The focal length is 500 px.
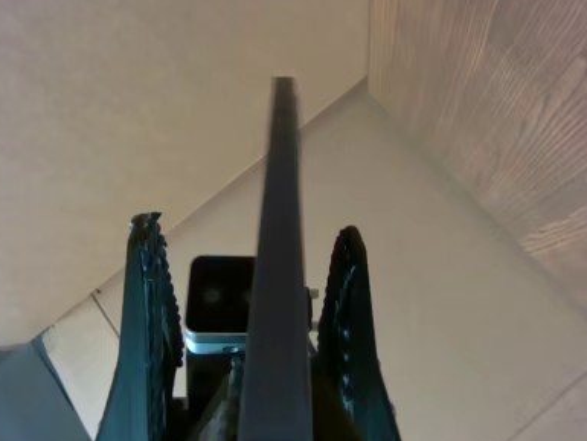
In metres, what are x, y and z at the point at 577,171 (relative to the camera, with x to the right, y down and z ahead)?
(0.299, -0.052, 0.520)

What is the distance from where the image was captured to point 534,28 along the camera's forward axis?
421mm

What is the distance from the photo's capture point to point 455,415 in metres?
0.819

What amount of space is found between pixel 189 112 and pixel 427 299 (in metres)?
0.517

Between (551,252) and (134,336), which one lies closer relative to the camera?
(134,336)

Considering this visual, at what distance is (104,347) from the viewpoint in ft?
3.261

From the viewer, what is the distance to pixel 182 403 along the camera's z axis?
18.4 cm

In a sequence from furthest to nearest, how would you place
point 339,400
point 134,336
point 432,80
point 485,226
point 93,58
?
point 485,226 > point 432,80 > point 93,58 > point 134,336 > point 339,400

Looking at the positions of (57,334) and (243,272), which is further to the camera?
(57,334)

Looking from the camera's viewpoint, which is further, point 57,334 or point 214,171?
point 57,334

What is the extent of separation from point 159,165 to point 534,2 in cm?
45.7

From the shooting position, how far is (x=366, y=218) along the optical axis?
0.884m

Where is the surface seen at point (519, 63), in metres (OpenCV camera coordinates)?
(0.215, -0.150, 0.470)

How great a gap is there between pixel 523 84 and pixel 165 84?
1.176 feet

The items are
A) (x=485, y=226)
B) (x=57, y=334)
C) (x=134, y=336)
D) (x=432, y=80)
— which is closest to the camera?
(x=134, y=336)

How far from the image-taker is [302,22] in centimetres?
57.0

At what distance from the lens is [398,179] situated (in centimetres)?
88.5

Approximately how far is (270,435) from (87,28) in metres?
0.387

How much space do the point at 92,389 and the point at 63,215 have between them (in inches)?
21.19

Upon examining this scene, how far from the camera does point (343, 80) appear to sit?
0.802 m

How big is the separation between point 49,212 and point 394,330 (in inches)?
22.52

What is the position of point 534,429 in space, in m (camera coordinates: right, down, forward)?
(0.391, 0.339, 0.800)

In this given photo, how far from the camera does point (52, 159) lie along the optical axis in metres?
0.486
